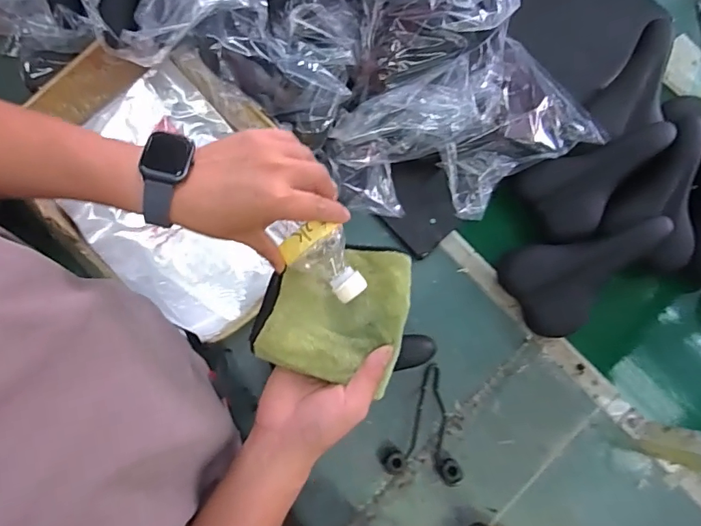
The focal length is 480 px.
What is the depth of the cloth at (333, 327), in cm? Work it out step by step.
Edge pixels: (371, 246), (326, 382)
Actual span ≈ 14.2 cm
Apparent span = √((371 - 326)² + (382 - 246)²) = 143 px
Distance = focal length · actual span / apparent span = 480 · 14.2 / 143 = 47.7 cm
